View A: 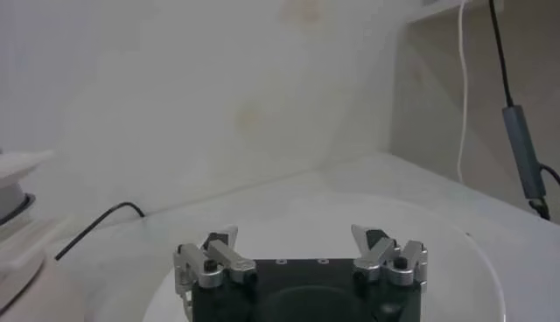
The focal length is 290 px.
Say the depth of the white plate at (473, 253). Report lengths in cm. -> approx. 24.5cm
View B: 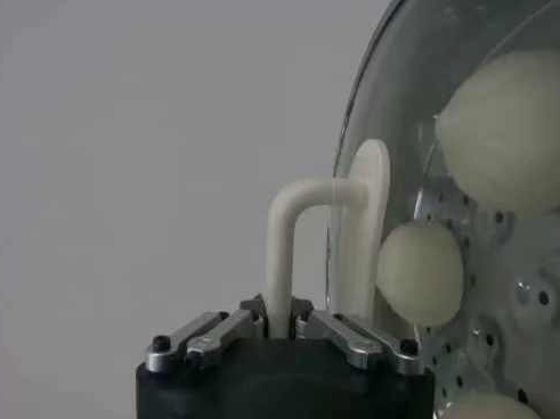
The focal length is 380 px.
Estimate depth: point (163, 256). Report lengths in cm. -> approx. 52.5cm
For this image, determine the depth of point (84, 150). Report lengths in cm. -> approx. 48.8cm
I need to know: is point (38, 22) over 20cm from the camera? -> yes
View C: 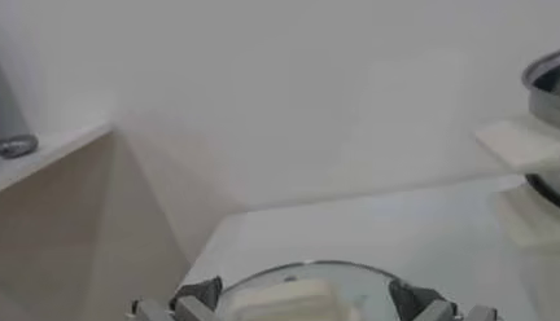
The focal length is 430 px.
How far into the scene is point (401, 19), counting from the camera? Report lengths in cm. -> approx. 60.5cm
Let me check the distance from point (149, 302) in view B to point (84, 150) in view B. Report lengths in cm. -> approx. 23.0cm
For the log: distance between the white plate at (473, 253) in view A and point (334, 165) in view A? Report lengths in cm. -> approx. 37.8cm
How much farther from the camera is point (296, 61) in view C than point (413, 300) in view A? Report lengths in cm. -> 52.1cm
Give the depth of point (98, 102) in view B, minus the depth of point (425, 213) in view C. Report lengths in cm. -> -11.7cm
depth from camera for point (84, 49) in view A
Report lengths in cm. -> approx. 50.4cm
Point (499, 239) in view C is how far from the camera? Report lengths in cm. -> approx. 49.1cm
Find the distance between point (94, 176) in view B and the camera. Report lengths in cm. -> approx. 49.5cm
